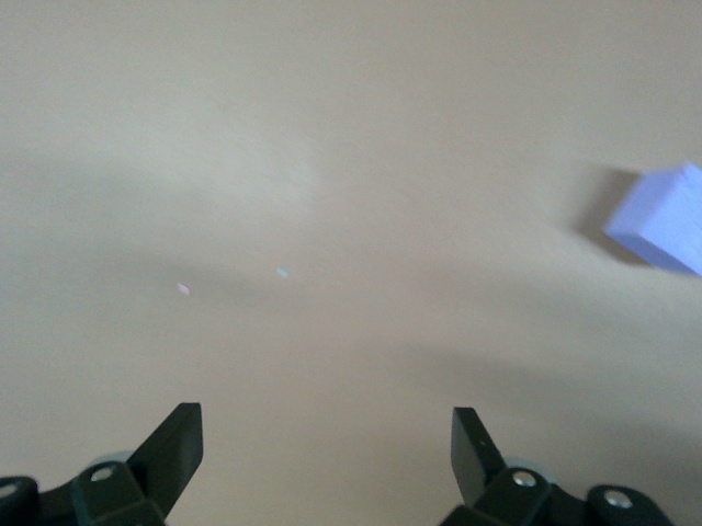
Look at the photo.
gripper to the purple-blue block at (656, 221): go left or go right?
right
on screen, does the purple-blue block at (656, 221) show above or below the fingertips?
above
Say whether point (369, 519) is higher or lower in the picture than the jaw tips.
lower
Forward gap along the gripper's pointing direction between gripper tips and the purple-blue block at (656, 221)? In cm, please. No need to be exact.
16 cm
